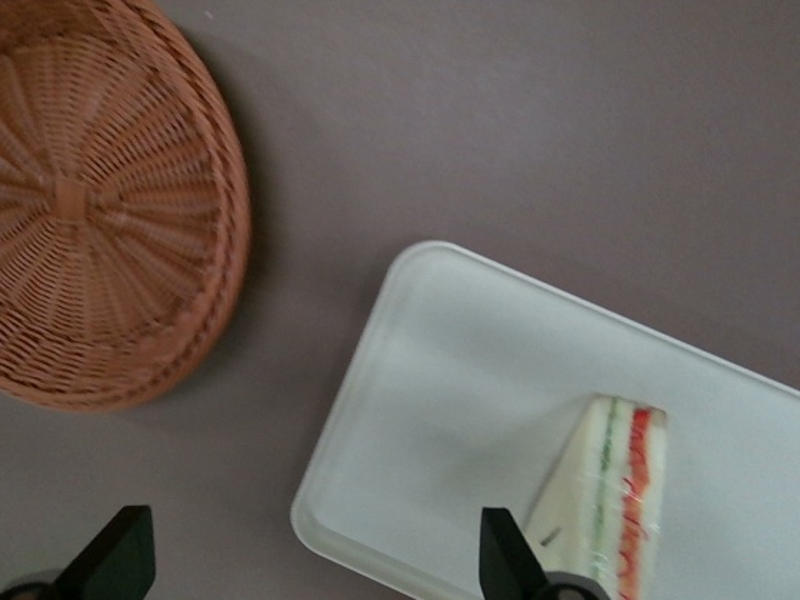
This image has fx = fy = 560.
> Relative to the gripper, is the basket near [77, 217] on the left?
yes
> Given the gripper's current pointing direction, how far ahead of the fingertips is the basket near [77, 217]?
25.7 centimeters
